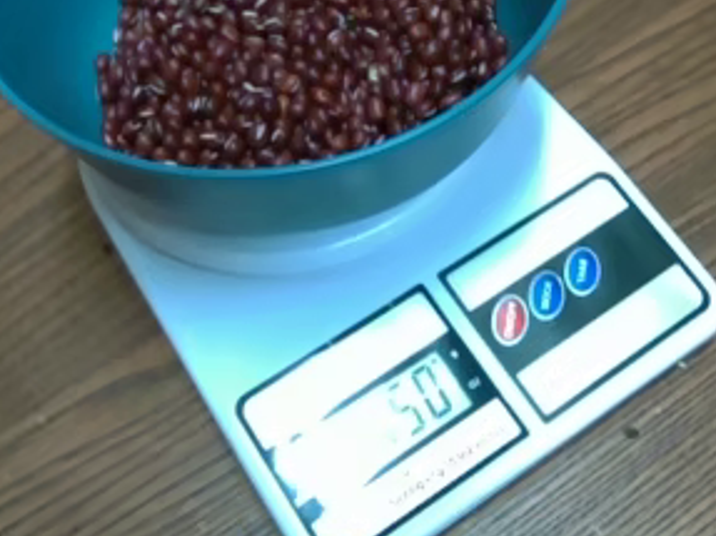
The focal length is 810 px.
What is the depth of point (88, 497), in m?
0.247
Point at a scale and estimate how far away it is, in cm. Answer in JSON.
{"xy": [410, 345], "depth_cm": 24.6}
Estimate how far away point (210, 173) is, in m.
0.178
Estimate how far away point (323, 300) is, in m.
0.251
